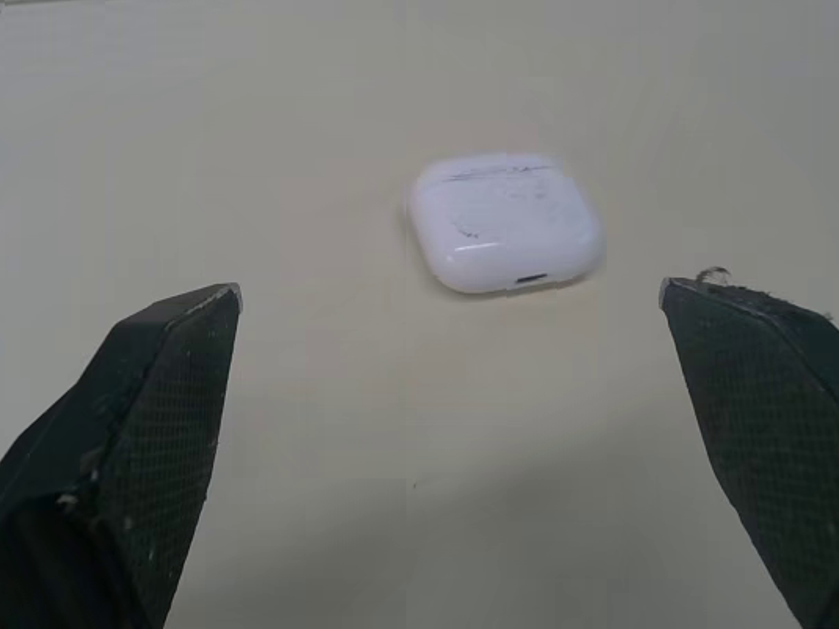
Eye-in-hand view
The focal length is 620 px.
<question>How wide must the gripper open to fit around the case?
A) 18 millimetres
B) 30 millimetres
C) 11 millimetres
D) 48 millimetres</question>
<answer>D</answer>
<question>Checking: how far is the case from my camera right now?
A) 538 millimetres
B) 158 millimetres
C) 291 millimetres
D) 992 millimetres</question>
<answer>B</answer>
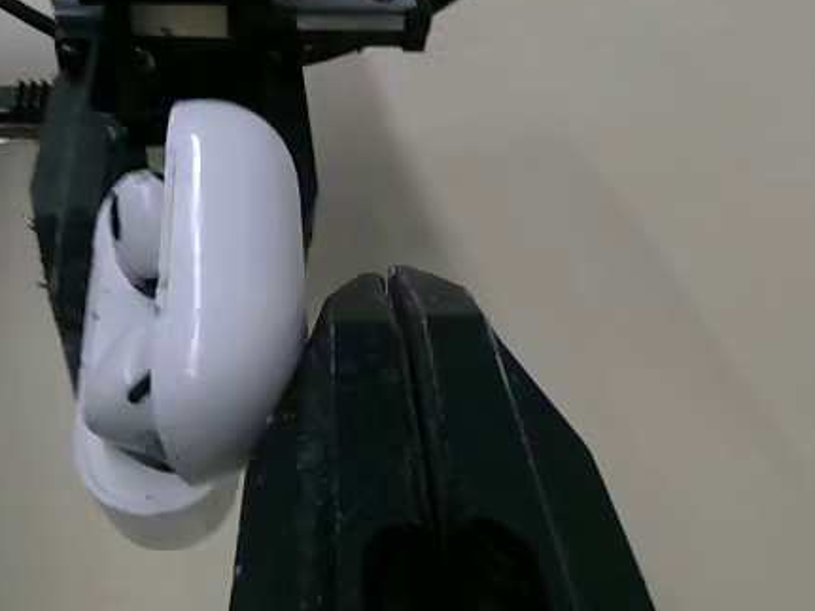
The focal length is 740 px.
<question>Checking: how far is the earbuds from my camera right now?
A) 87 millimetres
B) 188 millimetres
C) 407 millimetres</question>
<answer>A</answer>
